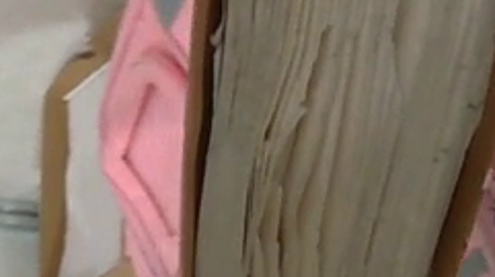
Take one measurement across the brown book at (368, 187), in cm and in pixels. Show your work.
Actual span ≈ 2.3 cm
Endpoints: (189, 156), (475, 206)
Span in pixels = sqrt((475 - 189)^2 + (206 - 156)^2) = 290 px
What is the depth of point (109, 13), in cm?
71.2
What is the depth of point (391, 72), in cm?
6.1
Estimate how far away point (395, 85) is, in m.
0.061
